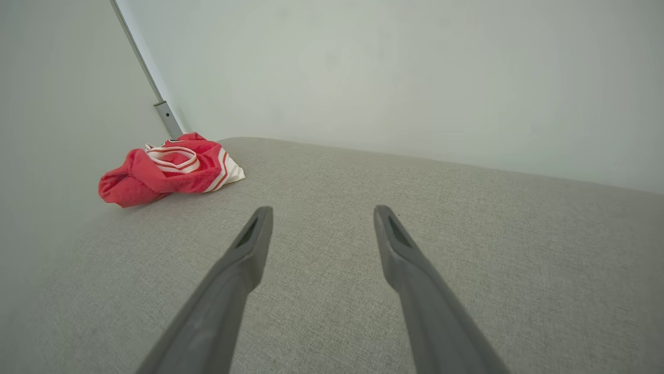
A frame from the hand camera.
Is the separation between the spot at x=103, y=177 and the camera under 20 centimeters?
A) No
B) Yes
A)
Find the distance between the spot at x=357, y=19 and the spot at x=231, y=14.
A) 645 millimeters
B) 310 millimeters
B)
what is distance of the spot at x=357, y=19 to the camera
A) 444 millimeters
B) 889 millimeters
A)
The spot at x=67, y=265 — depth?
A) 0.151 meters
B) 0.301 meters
B)
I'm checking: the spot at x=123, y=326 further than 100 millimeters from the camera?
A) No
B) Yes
B)
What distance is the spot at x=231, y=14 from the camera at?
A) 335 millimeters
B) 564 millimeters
B)
